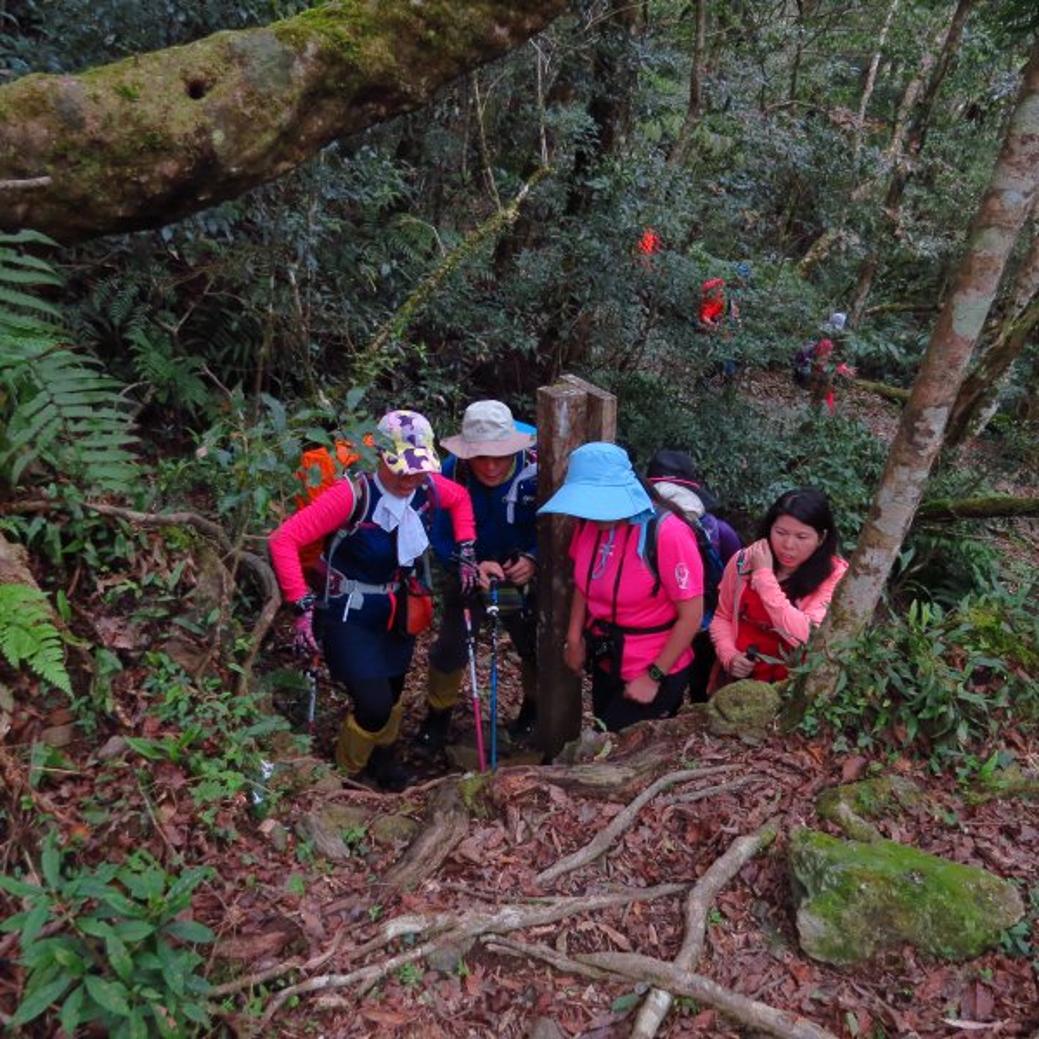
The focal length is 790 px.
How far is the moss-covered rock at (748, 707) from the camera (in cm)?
383.4
